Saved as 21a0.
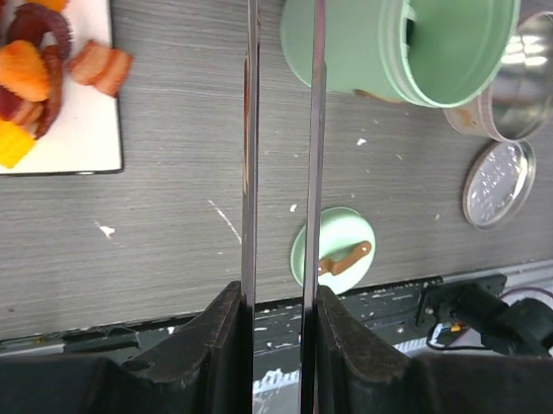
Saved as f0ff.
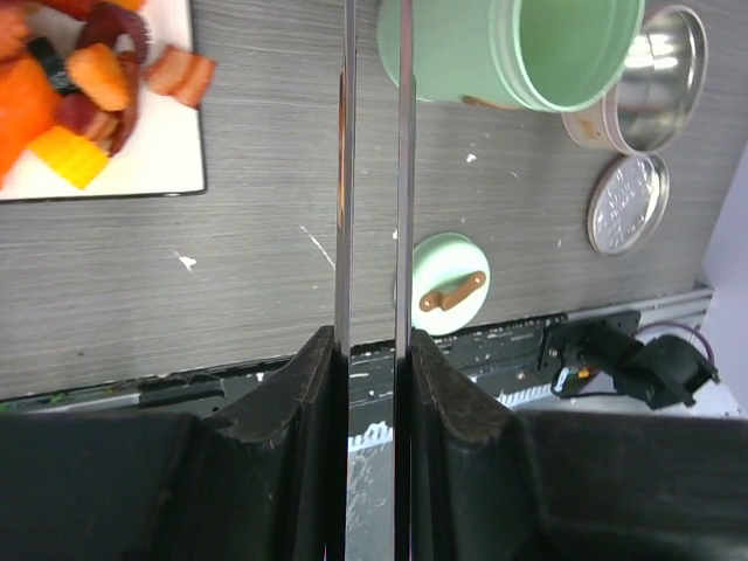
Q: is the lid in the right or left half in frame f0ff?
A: Right.
